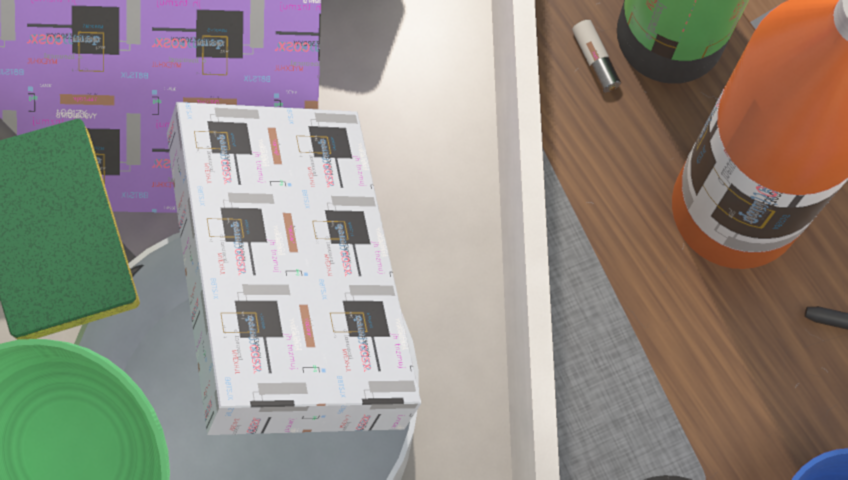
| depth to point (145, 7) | 929 millimeters |
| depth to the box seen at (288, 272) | 833 millimeters |
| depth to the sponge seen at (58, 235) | 857 millimeters |
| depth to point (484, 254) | 1014 millimeters |
